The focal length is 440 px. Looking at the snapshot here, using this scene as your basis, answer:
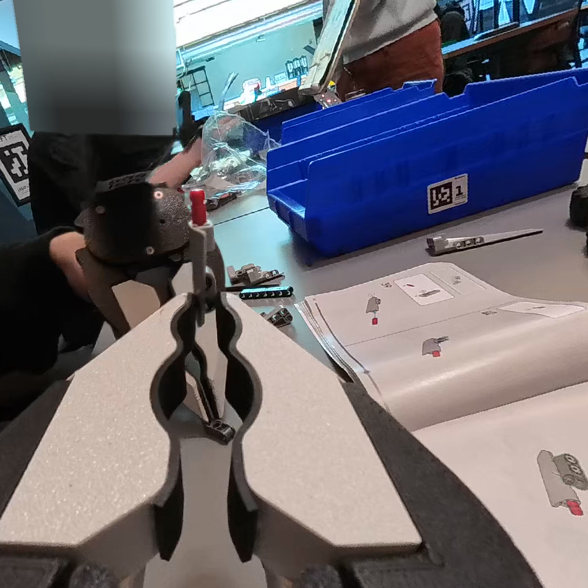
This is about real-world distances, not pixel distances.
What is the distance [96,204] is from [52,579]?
260 millimetres

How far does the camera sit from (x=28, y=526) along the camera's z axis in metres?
0.056

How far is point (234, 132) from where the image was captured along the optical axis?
0.915 metres

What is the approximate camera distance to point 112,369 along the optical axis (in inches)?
3.55

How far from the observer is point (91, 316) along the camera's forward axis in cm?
39.8

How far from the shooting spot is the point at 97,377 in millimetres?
87

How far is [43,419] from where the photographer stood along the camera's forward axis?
7.4cm

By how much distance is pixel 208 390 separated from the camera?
0.259 metres

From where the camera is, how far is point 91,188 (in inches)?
10.34

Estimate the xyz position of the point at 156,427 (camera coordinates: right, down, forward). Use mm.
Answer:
(-26, 25, 77)

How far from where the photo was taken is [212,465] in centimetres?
23.3

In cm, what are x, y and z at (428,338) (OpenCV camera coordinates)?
(7.7, 2.9, 28.5)

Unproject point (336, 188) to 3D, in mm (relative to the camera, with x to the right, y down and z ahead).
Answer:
(35, -101, 455)
